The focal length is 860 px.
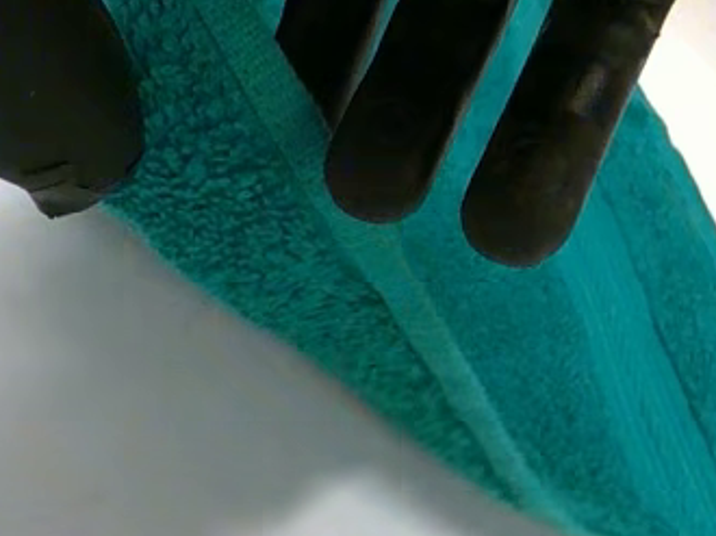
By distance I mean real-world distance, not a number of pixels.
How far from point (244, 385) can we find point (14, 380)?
0.048 m

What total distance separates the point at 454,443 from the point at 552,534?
3.3 centimetres

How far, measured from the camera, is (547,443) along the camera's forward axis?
0.219m

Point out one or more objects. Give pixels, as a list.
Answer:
- towel [610, 376]

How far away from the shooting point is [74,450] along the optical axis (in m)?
0.147

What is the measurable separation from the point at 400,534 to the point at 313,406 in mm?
31

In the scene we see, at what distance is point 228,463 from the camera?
6.48 inches

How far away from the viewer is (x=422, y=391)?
190 mm

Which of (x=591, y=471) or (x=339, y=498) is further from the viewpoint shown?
(x=591, y=471)

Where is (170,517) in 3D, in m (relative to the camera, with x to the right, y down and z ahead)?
(-0.034, 0.045, 0.151)

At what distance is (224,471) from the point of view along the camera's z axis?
16.3 cm

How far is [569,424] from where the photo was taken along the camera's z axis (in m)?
0.226

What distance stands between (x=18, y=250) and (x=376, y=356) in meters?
0.078

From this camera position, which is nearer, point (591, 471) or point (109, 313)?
point (109, 313)

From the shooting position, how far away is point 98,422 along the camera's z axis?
15.3cm

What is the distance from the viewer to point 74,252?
17.0 centimetres

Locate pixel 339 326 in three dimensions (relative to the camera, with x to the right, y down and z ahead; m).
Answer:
(-0.004, 0.012, 0.181)
